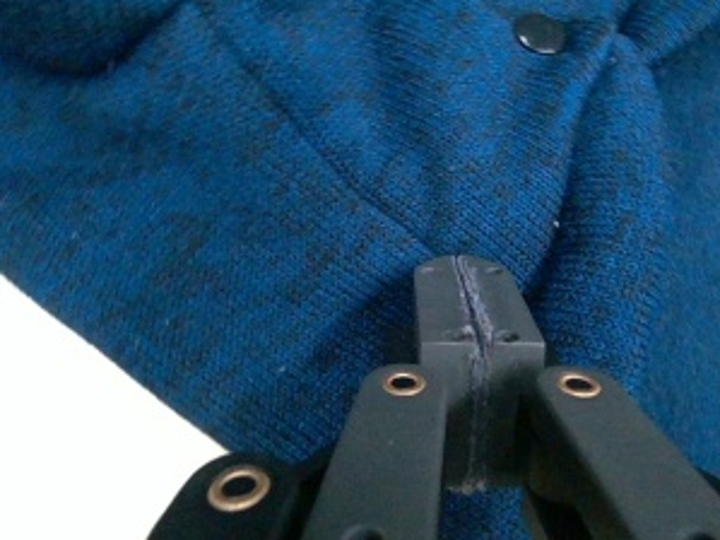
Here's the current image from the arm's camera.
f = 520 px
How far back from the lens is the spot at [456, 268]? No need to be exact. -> 9 cm
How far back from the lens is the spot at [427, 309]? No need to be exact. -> 8 cm
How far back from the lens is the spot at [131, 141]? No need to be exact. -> 12 cm
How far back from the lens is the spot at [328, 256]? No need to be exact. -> 9 cm
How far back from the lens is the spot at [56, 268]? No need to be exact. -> 11 cm
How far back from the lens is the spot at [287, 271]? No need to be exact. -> 10 cm
